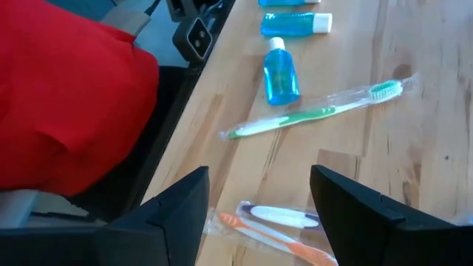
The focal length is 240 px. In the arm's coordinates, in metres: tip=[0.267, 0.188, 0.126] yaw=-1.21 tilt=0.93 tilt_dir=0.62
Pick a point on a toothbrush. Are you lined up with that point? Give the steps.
Toothbrush: at (386, 91)
Where the gripper would land, going straight down: (300, 220)
Error right in the image ≈ 0.098 m
Error up in the image ≈ 0.114 m
Image right, in the arm's axes = (cos(yaw), sin(yaw)) = (cos(-1.21), sin(-1.21)) = (0.353, -0.936)
Image up, in the arm's axes = (-sin(yaw), cos(yaw)) = (0.936, 0.353)
Move = error right × image right + error up × image up = 0.098 × (0.353, -0.936) + 0.114 × (0.936, 0.353) = (0.141, -0.051) m
New position = tip + move = (0.267, 0.188) + (0.141, -0.051) = (0.408, 0.137) m
Distance to move = √(0.141² + (-0.051)²) = 0.150 m
Lined up (within 0.02 m)? 0.150 ≥ 0.02, so no
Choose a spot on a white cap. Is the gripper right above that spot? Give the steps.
White cap: at (322, 18)
Where the gripper would land, going straight down: (300, 220)
Error right in the image ≈ 0.059 m
Error up in the image ≈ 0.234 m
Image right, in the arm's axes = (cos(yaw), sin(yaw)) = (cos(-1.21), sin(-1.21)) = (0.353, -0.936)
Image up, in the arm's axes = (-sin(yaw), cos(yaw)) = (0.936, 0.353)
Move = error right × image right + error up × image up = 0.059 × (0.353, -0.936) + 0.234 × (0.936, 0.353) = (0.240, 0.027) m
New position = tip + move = (0.267, 0.188) + (0.240, 0.027) = (0.507, 0.215) m
Distance to move = √(0.240² + 0.027²) = 0.242 m
Lined up (within 0.02 m)? 0.242 ≥ 0.02, so no
